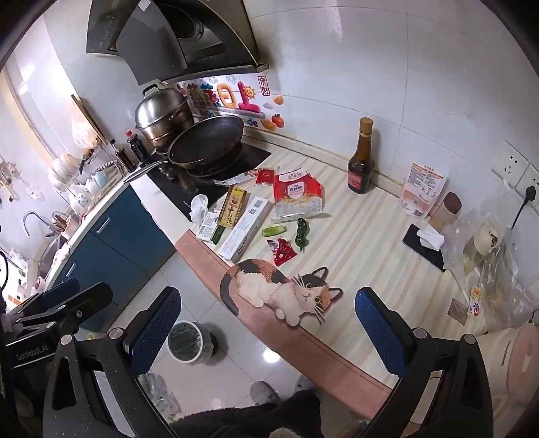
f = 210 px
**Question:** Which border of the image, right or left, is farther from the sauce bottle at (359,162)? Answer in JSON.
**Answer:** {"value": "left"}

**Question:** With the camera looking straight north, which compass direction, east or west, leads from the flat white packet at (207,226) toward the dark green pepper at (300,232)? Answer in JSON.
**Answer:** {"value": "east"}

